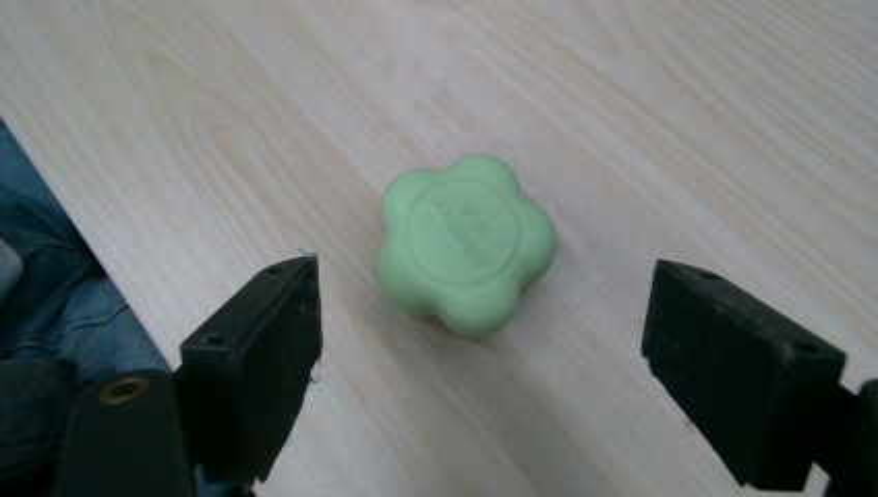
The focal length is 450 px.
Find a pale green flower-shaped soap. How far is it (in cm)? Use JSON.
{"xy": [466, 249], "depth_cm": 15.1}
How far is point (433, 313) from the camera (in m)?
0.15
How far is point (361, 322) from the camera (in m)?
0.18
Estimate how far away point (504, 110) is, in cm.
20.6
